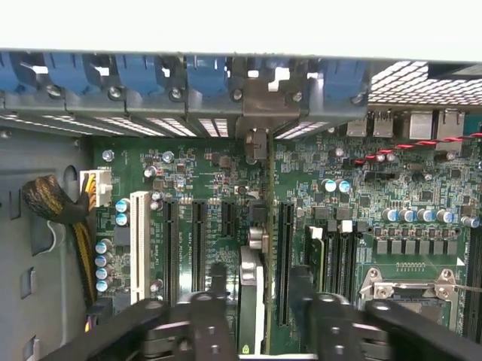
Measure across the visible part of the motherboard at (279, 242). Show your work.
True size ≈ 27.3 cm
Edge pixels: (96, 249), (470, 235)
Apparent size = sqrt((470 - 96)^2 + (249 - 235)^2) = 374 px
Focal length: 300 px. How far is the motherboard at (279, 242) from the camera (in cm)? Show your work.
Distance from the camera = focal length * true size / apparent size = 300 * 27.3 / 374 = 21.9 cm
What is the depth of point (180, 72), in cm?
9.6
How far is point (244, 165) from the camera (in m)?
0.211
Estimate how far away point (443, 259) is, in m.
0.220
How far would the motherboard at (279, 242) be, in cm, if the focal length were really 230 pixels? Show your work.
Distance from the camera = focal length * true size / apparent size = 230 * 27.3 / 374 = 16.8 cm
